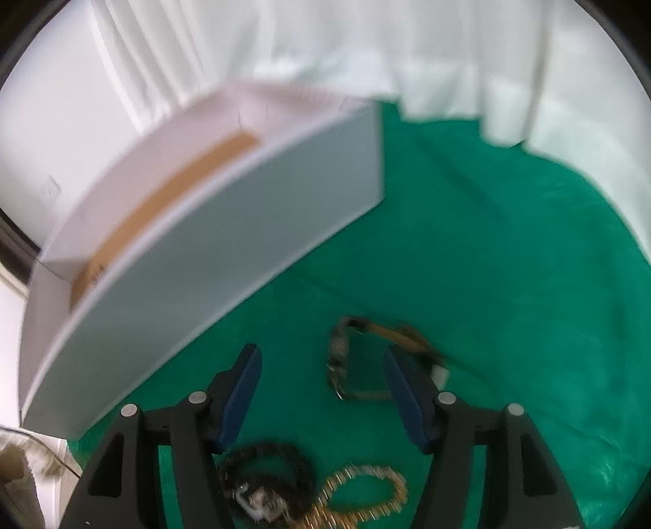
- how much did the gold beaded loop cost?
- Can't tell its price from a photo.
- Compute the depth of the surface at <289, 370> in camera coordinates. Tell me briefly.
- Maybe 15.7cm.
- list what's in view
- open white box, a few bracelet-like loops, green cloth, white curtain, black gripper fingers
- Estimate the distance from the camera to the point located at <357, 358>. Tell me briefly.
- Approximately 15.4cm.
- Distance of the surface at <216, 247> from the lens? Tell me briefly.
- Roughly 14.2cm from the viewpoint.
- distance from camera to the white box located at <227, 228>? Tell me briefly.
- About 13.7cm from the camera.
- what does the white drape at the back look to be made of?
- thin fabric
